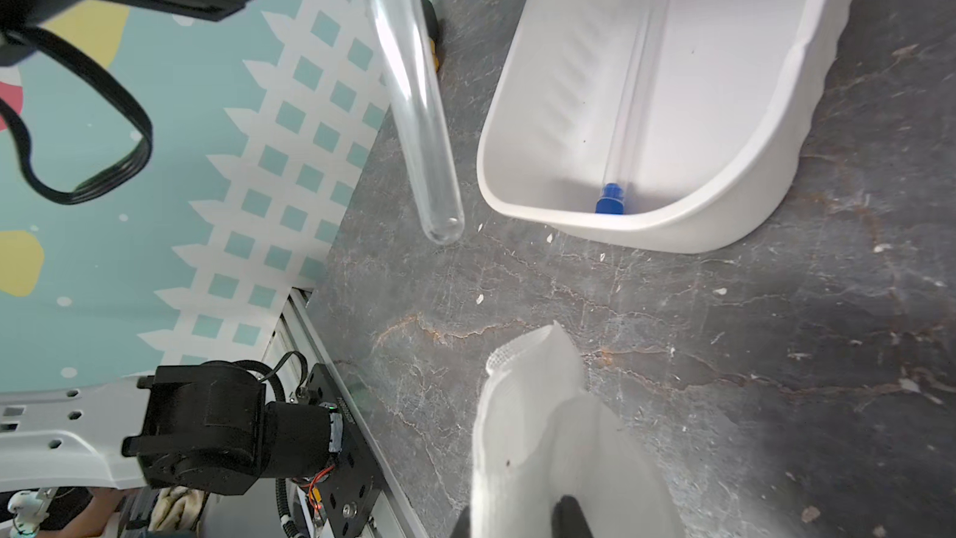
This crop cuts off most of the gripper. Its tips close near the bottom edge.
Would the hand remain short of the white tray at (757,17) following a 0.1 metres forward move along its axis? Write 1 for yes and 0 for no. 1
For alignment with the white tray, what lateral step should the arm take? right: 0.127 metres
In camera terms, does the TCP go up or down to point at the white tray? up
